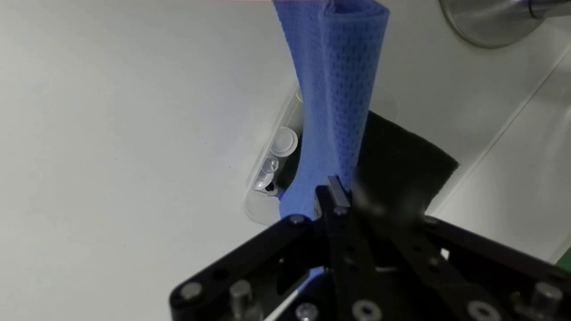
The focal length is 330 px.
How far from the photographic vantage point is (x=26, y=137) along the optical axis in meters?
0.27

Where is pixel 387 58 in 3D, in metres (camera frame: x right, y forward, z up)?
(0.110, 0.352, 0.111)

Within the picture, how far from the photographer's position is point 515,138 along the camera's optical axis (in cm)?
42.4

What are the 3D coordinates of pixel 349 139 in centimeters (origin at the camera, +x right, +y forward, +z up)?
(3.2, 16.3, 1.1)

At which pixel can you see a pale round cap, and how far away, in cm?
(284, 141), 33.5 cm

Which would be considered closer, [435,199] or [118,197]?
[118,197]

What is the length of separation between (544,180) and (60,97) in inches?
22.00

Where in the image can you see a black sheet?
[408, 156]

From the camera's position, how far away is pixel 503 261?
104 mm

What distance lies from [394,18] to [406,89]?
0.256 ft

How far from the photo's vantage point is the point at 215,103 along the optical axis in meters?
0.31

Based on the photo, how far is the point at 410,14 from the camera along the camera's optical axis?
1.127 ft

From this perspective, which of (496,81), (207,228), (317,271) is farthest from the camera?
(496,81)

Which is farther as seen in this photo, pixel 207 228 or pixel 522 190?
pixel 522 190

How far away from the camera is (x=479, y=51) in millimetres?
385

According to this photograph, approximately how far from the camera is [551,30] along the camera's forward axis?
0.40 m

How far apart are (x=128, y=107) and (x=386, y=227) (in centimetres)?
24.8

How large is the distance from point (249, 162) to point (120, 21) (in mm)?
166

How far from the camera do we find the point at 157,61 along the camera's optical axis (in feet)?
0.91
